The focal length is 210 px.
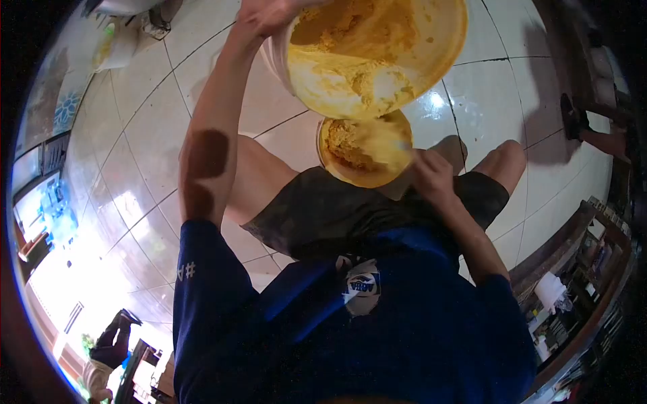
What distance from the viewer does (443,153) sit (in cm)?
61.9

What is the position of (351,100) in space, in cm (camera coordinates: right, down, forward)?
(4.2, -19.4, 37.2)

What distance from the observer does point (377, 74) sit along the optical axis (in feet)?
1.265

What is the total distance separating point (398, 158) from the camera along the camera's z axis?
296mm

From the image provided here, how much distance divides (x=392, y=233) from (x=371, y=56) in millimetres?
398

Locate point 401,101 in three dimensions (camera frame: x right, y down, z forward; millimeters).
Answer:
(144, -195, 365)

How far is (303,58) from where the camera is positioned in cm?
38.1

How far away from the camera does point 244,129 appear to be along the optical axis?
567 mm

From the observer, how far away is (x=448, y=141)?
23.74 inches

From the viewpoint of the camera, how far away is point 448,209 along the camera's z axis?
1.114 ft

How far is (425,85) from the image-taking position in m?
0.331

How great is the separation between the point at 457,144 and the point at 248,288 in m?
0.727

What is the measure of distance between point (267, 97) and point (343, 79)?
11.70 inches

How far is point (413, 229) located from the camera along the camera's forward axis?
0.383 metres

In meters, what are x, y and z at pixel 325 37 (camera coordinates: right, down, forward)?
(-0.010, -0.371, 0.367)
